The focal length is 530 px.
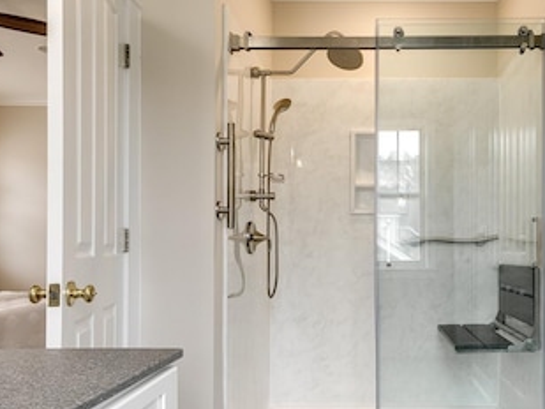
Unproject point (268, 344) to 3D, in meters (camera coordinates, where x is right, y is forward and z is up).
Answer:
(-0.01, 3.56, -0.95)

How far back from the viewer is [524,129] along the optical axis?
2.56 m

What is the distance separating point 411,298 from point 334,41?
142 cm

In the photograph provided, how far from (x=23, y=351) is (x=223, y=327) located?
123 centimetres

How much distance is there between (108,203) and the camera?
2.10 metres

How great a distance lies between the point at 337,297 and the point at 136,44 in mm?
1972

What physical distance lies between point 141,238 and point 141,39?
87cm

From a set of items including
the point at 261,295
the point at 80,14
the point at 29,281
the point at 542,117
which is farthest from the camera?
the point at 29,281

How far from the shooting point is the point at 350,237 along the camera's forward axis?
142 inches

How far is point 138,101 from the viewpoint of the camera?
2.48 metres

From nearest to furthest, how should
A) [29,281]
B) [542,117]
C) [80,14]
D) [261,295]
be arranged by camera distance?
[80,14] < [542,117] < [261,295] < [29,281]

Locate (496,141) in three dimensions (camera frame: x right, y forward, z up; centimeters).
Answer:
(121, 271, 34)

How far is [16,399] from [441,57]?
2.51 m

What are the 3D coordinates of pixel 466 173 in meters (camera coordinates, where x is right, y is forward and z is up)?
(1.07, 2.77, 0.17)

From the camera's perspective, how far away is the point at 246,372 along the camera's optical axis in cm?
296

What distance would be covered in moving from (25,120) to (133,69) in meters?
2.40

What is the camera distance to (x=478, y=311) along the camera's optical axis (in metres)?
2.70

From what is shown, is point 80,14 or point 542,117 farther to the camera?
point 542,117

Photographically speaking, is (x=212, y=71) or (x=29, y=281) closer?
(x=212, y=71)

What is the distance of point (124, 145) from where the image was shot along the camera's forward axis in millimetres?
2432

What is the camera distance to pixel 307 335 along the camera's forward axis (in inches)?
141

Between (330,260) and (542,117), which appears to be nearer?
(542,117)

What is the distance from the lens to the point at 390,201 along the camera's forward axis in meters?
2.81
